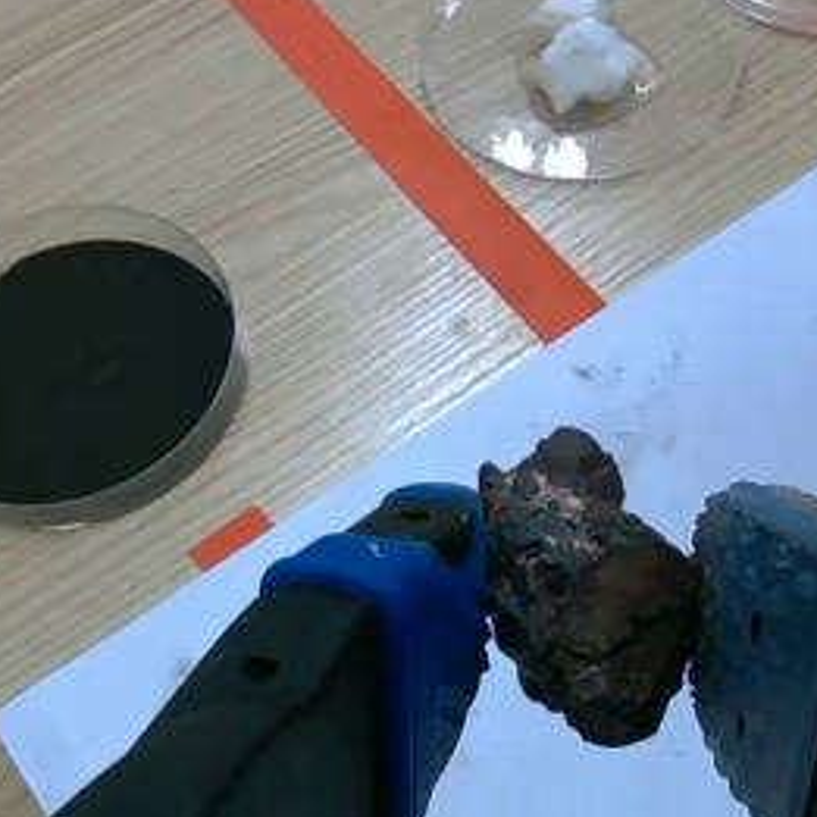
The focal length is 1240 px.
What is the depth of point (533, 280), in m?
0.319
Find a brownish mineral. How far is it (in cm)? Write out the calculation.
Pixel: (590, 590)
Edges: (518, 468), (661, 718)
Apparent span = sqrt((661 - 518)^2 + (718 - 468)^2) = 288 px
Actual span ≈ 3.0 cm
Depth = focal length * actual span / apparent span = 1240 * 3.0 / 288 = 12.9 cm
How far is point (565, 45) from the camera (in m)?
0.333
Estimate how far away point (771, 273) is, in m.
0.317
